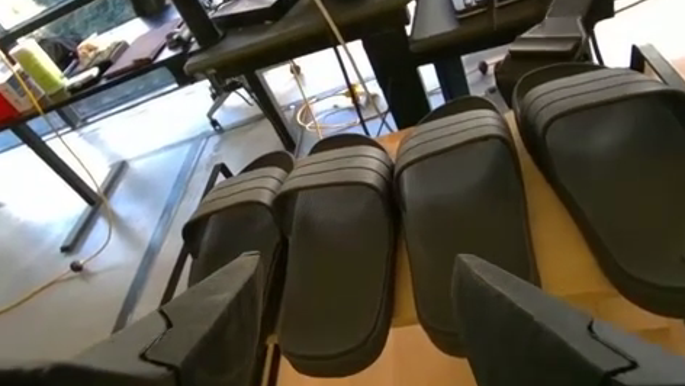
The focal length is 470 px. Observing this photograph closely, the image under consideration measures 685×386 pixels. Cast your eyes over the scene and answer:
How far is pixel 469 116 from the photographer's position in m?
0.383

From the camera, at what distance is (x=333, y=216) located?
1.183 feet

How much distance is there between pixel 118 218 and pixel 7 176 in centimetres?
191.6

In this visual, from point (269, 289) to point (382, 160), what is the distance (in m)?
0.139

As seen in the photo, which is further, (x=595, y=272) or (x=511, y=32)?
(x=511, y=32)

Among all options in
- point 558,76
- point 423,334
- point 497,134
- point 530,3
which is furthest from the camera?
point 530,3

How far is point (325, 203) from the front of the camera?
36.6cm

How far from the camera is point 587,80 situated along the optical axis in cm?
35.4

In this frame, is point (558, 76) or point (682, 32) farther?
point (682, 32)

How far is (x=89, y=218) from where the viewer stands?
2.711m

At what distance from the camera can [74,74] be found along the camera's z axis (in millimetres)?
1954

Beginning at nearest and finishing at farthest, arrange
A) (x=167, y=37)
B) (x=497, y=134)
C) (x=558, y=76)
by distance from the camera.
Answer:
(x=497, y=134)
(x=558, y=76)
(x=167, y=37)

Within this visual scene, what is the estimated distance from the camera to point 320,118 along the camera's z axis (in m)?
2.463

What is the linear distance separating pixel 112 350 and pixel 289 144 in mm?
2334

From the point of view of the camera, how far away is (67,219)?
111.54 inches

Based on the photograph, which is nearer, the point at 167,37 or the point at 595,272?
the point at 595,272

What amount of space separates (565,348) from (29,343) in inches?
102.79

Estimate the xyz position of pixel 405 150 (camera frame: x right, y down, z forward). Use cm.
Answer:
(4.9, -3.4, 37.6)

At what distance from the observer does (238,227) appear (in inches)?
15.31

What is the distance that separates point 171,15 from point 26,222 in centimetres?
189.9

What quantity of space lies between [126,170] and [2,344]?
123.9cm

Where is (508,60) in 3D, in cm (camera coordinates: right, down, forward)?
(17.5, -14.1, 50.6)

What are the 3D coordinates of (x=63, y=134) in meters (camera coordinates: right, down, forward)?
(-2.363, -0.497, 3.822)
